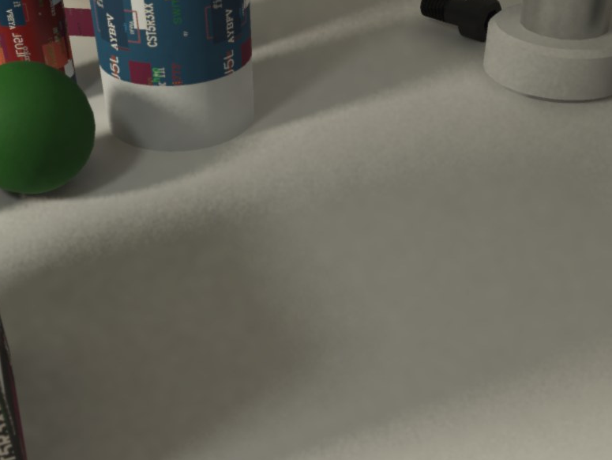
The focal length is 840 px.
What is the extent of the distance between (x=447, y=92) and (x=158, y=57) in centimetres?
19.3

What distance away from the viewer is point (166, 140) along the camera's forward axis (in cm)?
46.8

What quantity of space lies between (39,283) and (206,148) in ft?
0.454

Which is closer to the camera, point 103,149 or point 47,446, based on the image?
point 47,446

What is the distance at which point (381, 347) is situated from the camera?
33.7 cm

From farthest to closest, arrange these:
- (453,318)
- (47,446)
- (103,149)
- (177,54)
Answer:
(103,149) → (177,54) → (453,318) → (47,446)

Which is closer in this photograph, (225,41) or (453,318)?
(453,318)

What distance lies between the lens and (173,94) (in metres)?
0.452

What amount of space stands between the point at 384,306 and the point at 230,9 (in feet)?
0.616

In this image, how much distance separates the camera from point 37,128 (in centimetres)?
39.4

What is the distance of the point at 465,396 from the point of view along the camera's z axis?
31.5cm

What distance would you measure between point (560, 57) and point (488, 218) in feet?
0.479

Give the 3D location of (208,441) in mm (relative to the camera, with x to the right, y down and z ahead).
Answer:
(-35, 75, 297)

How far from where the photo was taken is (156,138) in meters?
0.468

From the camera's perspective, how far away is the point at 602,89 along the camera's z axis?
1.692ft

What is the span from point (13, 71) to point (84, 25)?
0.223 metres

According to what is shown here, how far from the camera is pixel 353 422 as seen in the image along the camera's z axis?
304mm

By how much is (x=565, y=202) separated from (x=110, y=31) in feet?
0.832

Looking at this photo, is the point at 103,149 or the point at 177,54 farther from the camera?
the point at 103,149

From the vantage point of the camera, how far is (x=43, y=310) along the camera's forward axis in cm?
35.7

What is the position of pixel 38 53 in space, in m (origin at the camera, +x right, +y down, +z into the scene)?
(-0.158, -0.104, 0.494)

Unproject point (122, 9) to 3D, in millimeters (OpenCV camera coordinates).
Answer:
(-95, -114, 430)

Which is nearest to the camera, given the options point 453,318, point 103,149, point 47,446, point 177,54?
point 47,446
